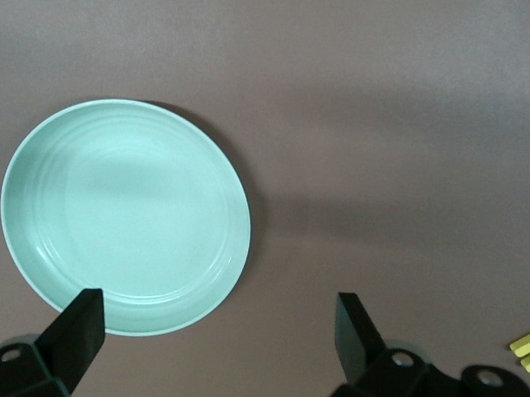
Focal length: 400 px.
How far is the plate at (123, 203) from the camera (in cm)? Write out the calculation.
Physical size ~ 19.8 cm
Opposite edges: (9, 164), (243, 267)
Apparent size = sqrt((243 - 9)**2 + (267 - 164)**2) = 256 px
Depth = focal length * physical size / apparent size = 400 * 19.8 / 256 = 30.9 cm
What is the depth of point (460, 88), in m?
0.302
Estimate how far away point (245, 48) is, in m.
0.301
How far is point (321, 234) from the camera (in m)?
0.335
